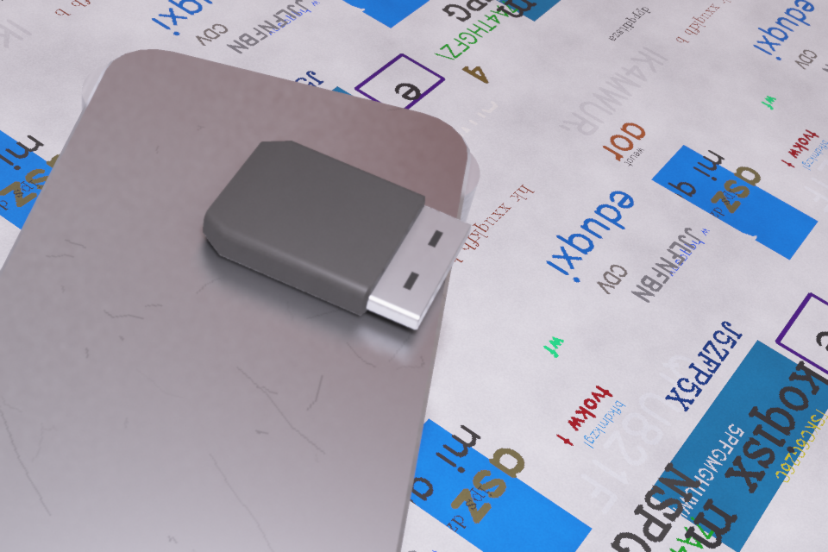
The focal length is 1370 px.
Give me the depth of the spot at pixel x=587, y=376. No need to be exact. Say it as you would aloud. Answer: fifty-two centimetres
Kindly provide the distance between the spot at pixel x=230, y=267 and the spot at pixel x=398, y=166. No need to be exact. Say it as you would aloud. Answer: five centimetres
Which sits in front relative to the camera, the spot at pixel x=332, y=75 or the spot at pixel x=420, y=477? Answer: the spot at pixel x=420, y=477
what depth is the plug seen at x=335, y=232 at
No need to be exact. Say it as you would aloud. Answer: thirty centimetres
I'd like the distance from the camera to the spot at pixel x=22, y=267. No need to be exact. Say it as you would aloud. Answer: twenty-nine centimetres
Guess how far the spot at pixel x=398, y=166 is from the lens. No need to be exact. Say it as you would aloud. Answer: thirty-three centimetres
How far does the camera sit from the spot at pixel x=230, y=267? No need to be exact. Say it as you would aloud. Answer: thirty centimetres
